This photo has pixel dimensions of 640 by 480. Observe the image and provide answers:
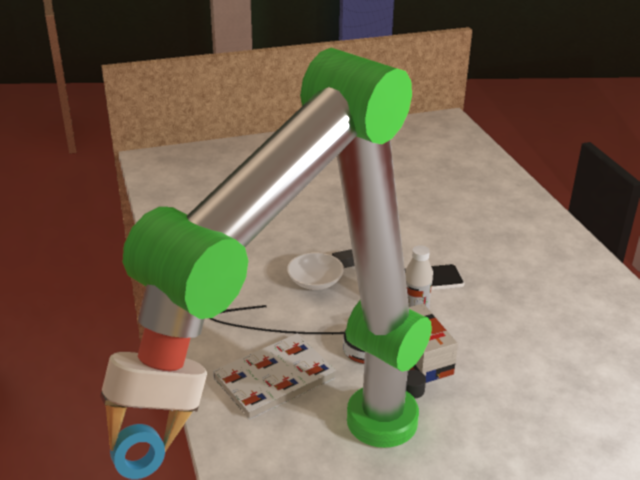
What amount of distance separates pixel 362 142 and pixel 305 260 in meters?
0.748

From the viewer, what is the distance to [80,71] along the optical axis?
4582 millimetres

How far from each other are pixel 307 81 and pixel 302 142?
9.2 cm

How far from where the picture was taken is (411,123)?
2.267m

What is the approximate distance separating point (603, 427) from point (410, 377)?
315 mm

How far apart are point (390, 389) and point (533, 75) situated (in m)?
3.789

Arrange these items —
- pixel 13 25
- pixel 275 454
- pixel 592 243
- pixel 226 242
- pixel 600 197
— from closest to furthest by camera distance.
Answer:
pixel 226 242 < pixel 275 454 < pixel 592 243 < pixel 600 197 < pixel 13 25

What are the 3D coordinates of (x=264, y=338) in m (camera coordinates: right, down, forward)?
(-0.100, 0.177, 1.530)

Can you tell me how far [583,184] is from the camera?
2717mm

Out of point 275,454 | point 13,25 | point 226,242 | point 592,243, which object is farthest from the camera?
point 13,25

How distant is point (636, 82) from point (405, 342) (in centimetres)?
399.4

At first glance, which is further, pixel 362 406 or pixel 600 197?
pixel 600 197

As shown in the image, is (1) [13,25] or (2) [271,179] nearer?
(2) [271,179]

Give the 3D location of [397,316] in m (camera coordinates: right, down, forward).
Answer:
(0.108, 0.107, 1.190)

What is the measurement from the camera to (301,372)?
1.430m

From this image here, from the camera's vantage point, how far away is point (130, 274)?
34.24 inches

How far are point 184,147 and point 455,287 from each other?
83.8 centimetres

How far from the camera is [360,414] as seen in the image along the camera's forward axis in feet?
4.354

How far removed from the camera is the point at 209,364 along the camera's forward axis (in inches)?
57.90

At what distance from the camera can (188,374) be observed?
0.874m

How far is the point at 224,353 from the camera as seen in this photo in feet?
4.904

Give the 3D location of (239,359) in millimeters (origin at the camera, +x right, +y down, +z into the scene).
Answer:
(-138, 204, 1455)

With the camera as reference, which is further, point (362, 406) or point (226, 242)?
point (362, 406)
